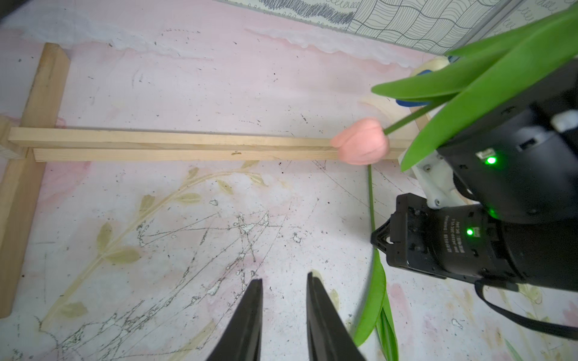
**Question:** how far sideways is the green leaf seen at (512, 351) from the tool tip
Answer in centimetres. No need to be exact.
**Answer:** The left-right offset of the green leaf seen at (512, 351) with respect to the end effector is 32 centimetres right.

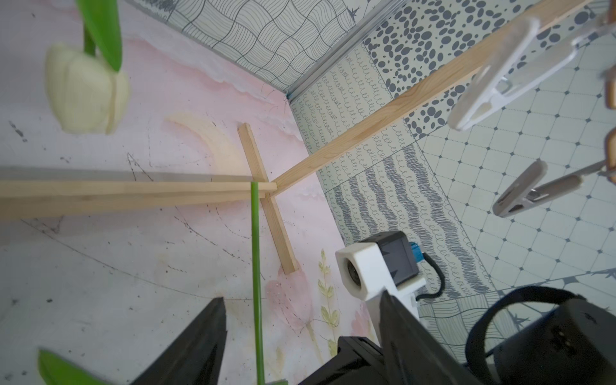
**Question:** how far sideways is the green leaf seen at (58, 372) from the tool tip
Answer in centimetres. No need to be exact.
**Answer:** The left-right offset of the green leaf seen at (58, 372) with respect to the end effector is 17 centimetres left.

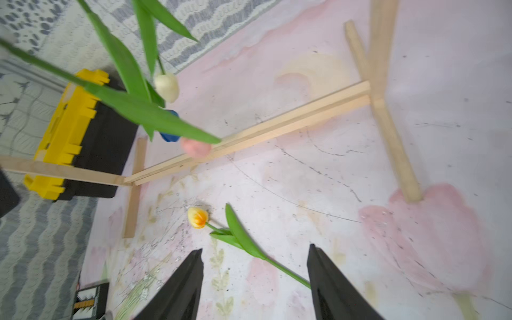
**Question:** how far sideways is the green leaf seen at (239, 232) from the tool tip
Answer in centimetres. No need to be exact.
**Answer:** The left-right offset of the green leaf seen at (239, 232) with respect to the end effector is 3 centimetres left.

